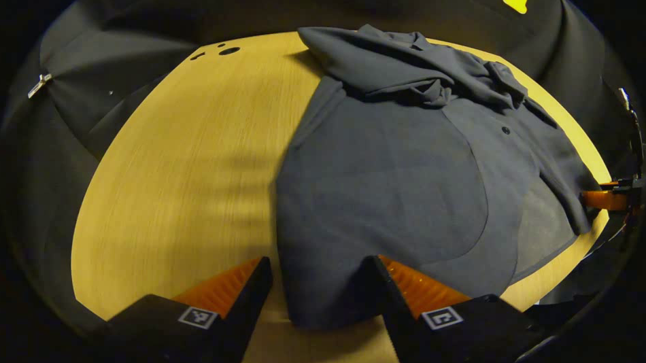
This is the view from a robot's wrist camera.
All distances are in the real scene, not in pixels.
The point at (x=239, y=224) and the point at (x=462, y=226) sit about 17.9 cm from each other.
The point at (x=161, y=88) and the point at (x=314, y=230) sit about 47.1 cm from each other.
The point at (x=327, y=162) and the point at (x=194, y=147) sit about 15.6 cm from each other.
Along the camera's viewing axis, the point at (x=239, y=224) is 16.2 cm out.
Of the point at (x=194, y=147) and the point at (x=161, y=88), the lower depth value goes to the point at (x=194, y=147).
